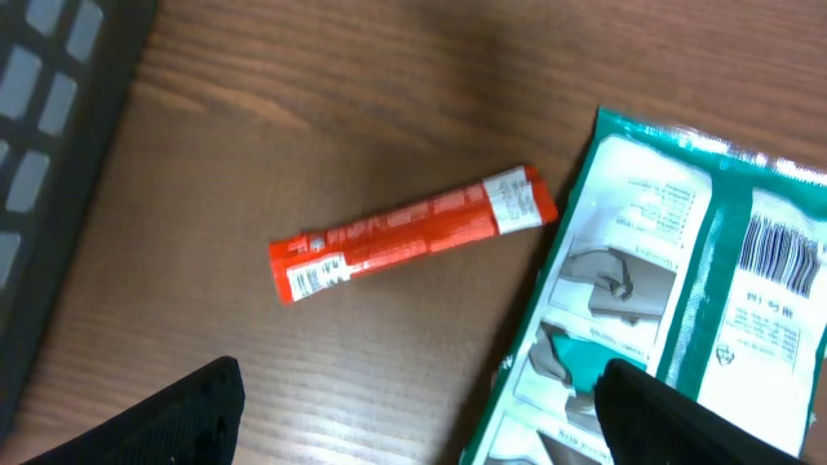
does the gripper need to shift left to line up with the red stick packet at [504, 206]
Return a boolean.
False
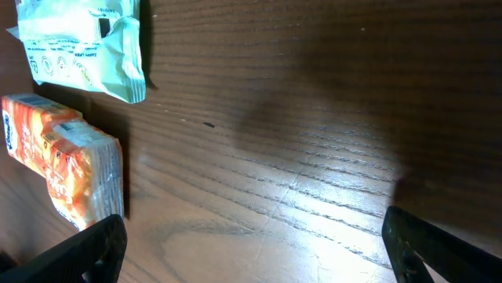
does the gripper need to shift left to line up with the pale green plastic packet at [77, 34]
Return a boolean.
True
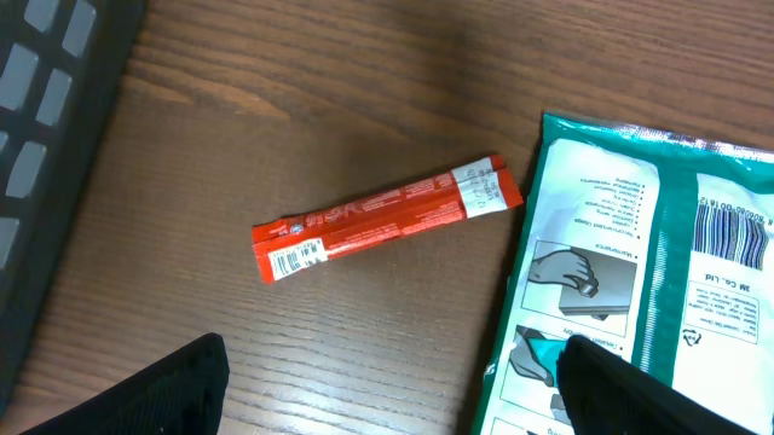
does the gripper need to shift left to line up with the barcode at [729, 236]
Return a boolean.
False
